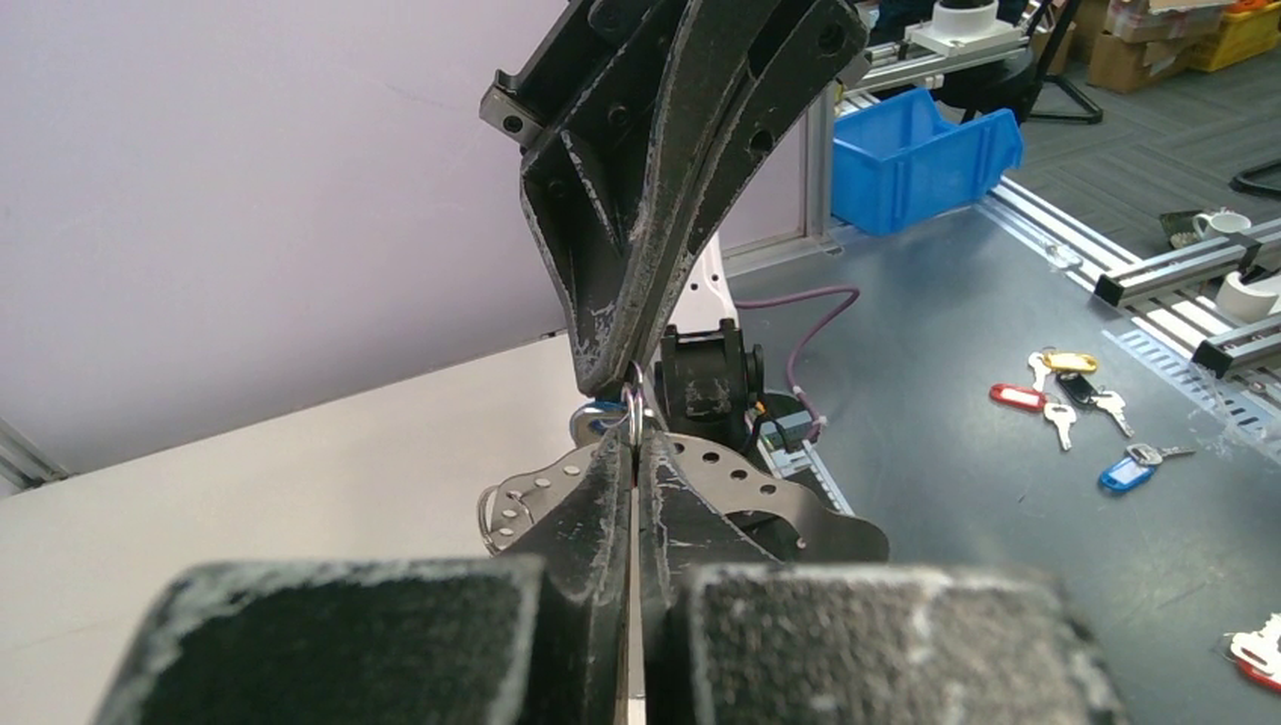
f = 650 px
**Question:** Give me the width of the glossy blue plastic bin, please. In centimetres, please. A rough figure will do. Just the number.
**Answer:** 23

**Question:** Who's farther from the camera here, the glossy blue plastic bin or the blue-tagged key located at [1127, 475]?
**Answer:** glossy blue plastic bin

